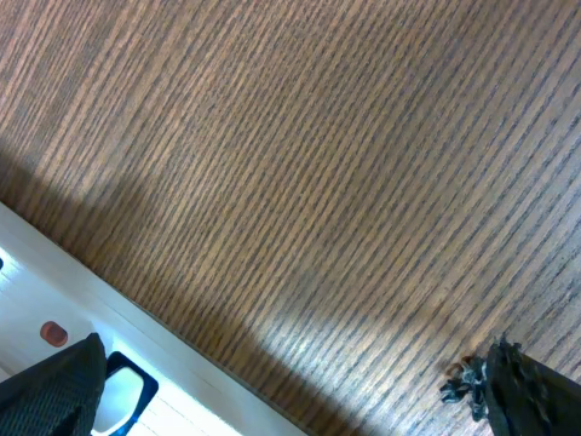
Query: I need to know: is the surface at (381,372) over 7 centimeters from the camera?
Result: yes
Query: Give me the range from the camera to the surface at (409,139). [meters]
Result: 0.101 meters
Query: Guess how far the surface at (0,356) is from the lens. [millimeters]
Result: 101 millimeters
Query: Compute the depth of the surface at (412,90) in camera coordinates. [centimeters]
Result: 10.0 centimeters
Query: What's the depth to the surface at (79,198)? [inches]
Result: 4.8 inches
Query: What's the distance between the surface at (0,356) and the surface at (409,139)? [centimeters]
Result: 11.9 centimeters
